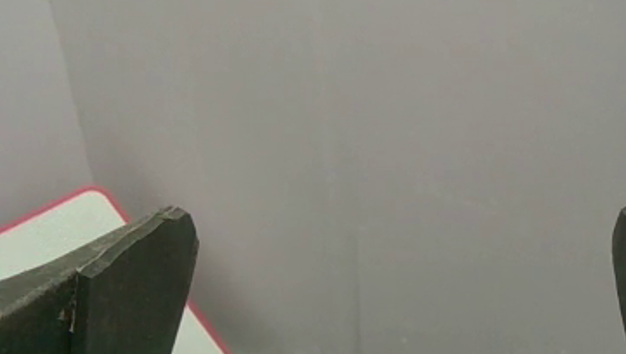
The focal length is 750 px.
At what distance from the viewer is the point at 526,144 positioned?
727mm

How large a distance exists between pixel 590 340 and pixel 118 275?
0.75 metres

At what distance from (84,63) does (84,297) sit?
0.96m

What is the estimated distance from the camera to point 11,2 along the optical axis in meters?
0.95

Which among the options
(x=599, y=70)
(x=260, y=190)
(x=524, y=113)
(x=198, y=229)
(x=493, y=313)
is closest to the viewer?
(x=599, y=70)

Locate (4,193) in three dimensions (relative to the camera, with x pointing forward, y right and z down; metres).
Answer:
(0.982, -0.366, 0.018)

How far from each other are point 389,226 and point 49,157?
459mm

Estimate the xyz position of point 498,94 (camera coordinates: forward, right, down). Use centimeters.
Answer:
(72.0, 18.3, -8.1)

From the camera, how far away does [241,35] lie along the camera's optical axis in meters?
0.86

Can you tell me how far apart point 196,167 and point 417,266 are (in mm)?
314

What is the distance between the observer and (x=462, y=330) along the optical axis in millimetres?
859

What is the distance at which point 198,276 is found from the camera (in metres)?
1.07

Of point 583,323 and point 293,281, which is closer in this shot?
point 583,323

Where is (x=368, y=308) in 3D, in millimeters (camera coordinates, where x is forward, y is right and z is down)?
(925, 71, 159)

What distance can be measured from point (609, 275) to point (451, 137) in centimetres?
21.4

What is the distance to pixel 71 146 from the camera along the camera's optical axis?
105.6 cm

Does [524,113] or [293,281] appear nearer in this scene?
[524,113]

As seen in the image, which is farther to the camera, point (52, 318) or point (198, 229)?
point (198, 229)

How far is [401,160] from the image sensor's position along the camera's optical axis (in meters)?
0.81

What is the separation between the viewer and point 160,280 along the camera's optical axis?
0.455 feet

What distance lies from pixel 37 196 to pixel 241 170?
273 millimetres

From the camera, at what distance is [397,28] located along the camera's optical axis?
2.466 ft

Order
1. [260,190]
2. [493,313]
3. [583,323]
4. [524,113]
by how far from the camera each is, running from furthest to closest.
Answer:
1. [260,190]
2. [493,313]
3. [583,323]
4. [524,113]
